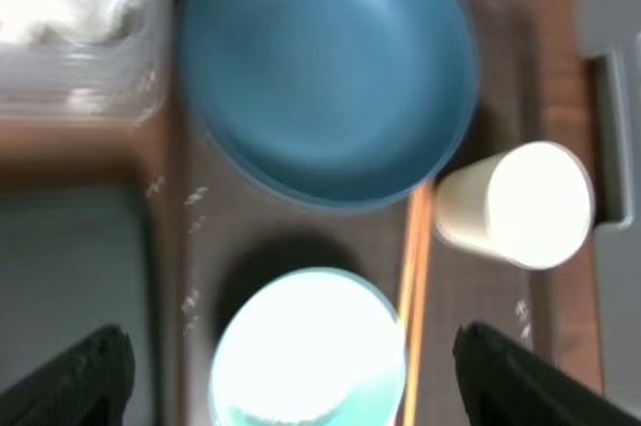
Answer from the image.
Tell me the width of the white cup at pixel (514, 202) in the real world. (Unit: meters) Around 0.069 metres across.
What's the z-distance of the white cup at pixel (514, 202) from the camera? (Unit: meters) Estimated at 0.283 metres.
